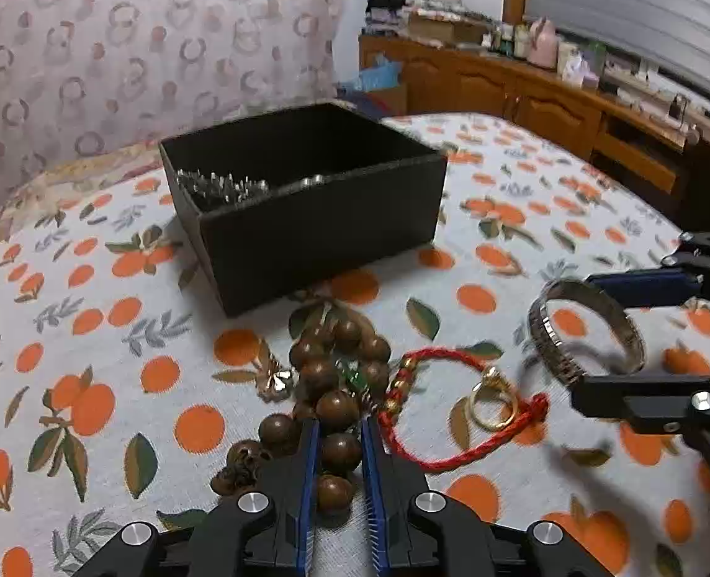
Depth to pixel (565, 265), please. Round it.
about 0.22m
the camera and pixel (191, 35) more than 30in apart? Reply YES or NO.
YES
